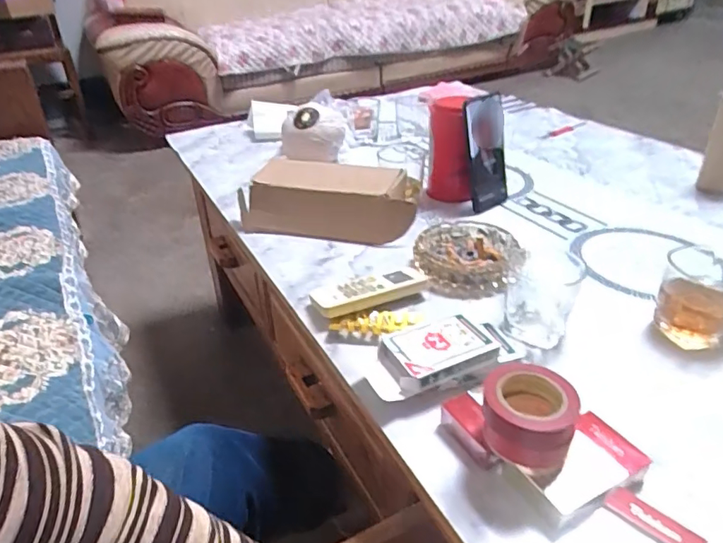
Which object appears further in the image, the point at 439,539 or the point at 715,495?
the point at 439,539

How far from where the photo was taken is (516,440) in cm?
37.4

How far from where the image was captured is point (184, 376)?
1.206 m

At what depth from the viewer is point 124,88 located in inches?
78.30

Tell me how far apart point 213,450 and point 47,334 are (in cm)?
38.0

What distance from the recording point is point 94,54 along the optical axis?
6.377 ft

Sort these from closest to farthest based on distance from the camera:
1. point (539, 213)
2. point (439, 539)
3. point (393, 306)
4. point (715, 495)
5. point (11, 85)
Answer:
point (715, 495) → point (439, 539) → point (393, 306) → point (539, 213) → point (11, 85)

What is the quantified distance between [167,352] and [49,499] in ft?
3.602

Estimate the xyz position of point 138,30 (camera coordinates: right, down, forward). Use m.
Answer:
(-0.763, -0.821, 1.740)

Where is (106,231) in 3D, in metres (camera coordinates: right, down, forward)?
(-0.853, -0.133, 1.702)

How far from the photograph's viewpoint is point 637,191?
886 millimetres

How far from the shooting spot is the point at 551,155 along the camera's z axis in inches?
41.25

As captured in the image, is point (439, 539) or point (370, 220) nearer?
point (439, 539)

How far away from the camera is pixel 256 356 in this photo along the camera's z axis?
1.181 meters

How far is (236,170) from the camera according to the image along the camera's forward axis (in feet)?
3.041

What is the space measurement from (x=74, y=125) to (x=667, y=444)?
251.5 cm

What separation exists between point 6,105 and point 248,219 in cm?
107.0

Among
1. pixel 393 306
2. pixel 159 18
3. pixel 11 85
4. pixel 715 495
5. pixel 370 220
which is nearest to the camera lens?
pixel 715 495

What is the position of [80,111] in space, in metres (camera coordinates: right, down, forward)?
(-1.226, -0.697, 2.206)

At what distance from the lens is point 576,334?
55.3 centimetres

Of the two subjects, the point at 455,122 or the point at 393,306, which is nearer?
the point at 393,306

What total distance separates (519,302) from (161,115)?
1.892m

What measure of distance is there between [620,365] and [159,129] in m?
1.997
